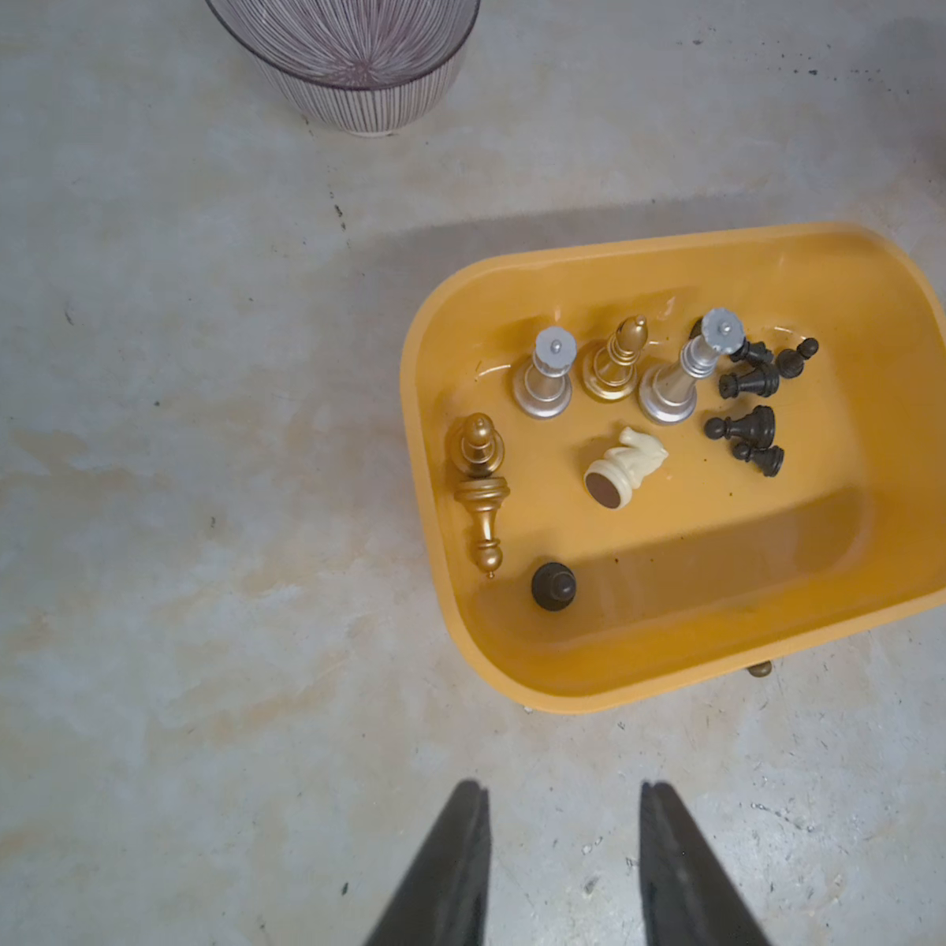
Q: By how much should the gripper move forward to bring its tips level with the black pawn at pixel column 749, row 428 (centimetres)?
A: roughly 19.1 centimetres
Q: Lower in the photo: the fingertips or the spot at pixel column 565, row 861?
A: the spot at pixel column 565, row 861
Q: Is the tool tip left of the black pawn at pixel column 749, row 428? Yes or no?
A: yes
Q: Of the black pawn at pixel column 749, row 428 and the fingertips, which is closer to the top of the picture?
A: the black pawn at pixel column 749, row 428
